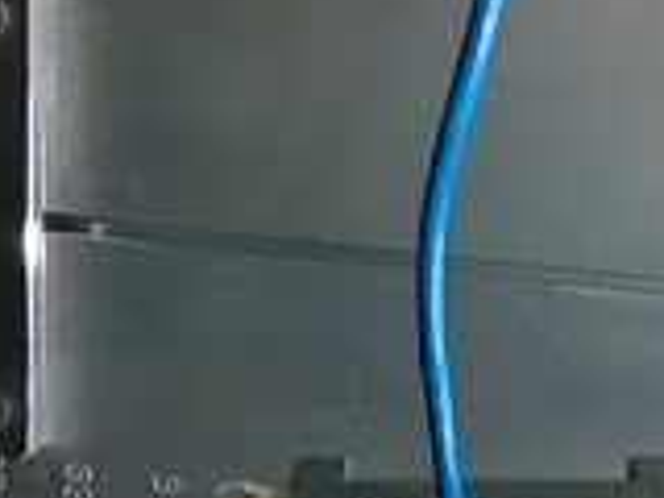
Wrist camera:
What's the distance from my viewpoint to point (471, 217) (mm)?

242 mm

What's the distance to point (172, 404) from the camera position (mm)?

264 mm

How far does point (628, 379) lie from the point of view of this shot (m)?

0.24 m

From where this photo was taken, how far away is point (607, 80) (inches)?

9 in

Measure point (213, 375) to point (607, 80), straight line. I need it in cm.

10 cm

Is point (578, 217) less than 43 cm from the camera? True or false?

true

